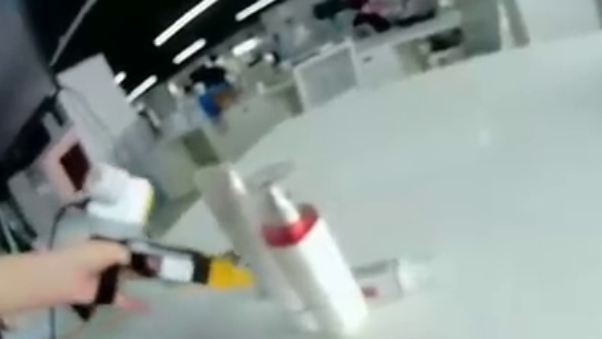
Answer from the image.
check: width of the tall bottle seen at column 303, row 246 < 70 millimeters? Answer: yes
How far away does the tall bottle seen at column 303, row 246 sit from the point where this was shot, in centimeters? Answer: 23.9 centimeters
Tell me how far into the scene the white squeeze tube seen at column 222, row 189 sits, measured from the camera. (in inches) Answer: 10.1 inches
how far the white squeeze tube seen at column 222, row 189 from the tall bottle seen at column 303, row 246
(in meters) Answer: 0.076 meters
